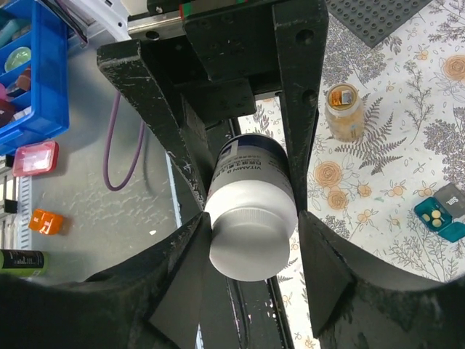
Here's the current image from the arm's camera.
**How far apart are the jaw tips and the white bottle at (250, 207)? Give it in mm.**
7 millimetres from the fingertips.

